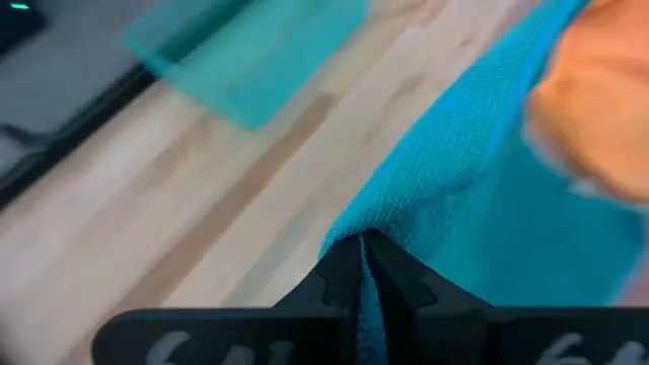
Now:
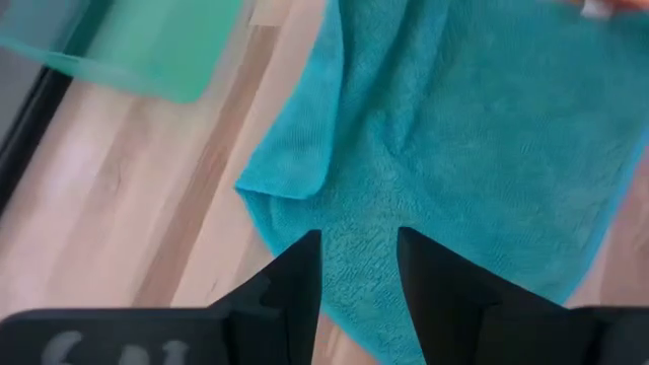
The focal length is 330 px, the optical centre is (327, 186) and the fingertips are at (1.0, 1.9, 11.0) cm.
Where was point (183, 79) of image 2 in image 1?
[250, 111]
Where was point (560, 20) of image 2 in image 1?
[555, 191]
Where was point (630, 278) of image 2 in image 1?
out of view
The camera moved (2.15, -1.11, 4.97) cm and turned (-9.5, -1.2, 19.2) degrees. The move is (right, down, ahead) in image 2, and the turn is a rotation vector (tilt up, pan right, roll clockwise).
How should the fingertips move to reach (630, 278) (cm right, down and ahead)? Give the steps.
Same point in image 1: out of view, so can't triangulate
Depth by eye ≈ 17.9 cm
Right of the camera ≈ 16.7 cm
Down from the camera ≈ 5.1 cm
Offset = (right, down, depth) - fingertips = (16.7, 5.1, 17.9) - (1.0, 1.9, 11.0) = (15.7, 3.2, 6.9) cm
Between the fingers? no
